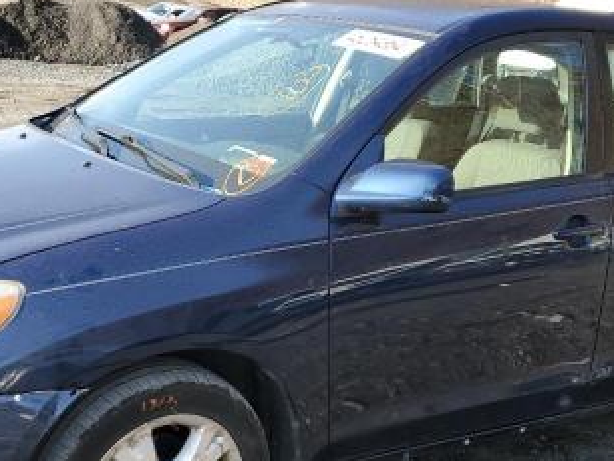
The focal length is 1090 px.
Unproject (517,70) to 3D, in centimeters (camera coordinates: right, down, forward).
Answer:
(74, -56, 386)

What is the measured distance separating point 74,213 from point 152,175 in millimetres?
378

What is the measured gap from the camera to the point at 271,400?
3.23 meters

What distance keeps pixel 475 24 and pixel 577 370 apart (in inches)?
50.4

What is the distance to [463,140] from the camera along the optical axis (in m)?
3.70

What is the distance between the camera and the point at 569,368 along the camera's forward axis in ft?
12.8

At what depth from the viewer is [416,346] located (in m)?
3.45

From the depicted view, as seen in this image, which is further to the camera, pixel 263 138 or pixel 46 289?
pixel 263 138

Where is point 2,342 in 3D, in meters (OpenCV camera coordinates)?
(-0.76, 0.28, 2.69)

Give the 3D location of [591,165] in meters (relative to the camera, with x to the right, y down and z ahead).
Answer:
(1.01, -0.23, 3.90)

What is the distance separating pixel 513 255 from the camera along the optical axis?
362cm

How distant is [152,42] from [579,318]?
22552mm

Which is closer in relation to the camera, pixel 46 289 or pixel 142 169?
pixel 46 289

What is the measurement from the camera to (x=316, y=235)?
10.5 feet

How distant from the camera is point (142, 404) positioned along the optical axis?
288 cm

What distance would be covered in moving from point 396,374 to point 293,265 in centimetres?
56

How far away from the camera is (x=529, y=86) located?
3.88m

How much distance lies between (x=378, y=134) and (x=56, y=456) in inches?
54.6

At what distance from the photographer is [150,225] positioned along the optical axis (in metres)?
3.03

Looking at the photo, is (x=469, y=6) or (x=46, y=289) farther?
(x=469, y=6)

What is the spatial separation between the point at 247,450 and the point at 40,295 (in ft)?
2.57
